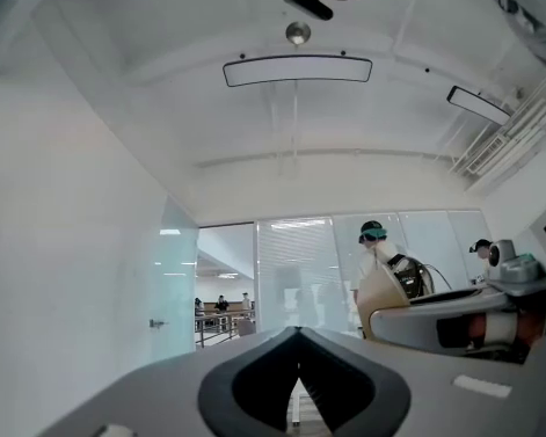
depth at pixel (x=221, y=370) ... 0.05 meters
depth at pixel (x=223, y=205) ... 2.23 meters
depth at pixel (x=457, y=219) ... 1.70 meters
